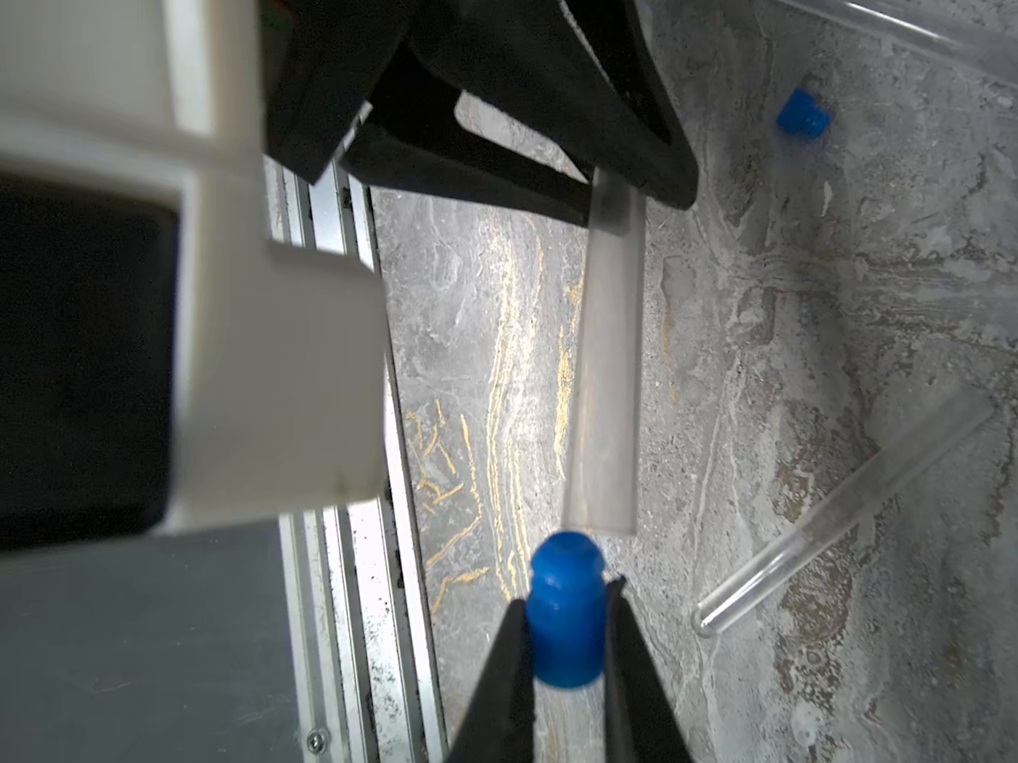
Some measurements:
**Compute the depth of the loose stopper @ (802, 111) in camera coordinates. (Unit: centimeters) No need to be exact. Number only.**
22

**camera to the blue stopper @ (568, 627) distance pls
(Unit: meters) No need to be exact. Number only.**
0.08

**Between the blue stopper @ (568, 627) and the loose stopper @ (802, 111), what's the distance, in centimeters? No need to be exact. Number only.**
22

